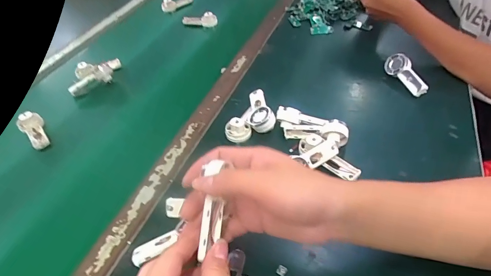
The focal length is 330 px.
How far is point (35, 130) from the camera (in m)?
0.559
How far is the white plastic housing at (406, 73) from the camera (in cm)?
60.0
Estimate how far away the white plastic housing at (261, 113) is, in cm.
54.4
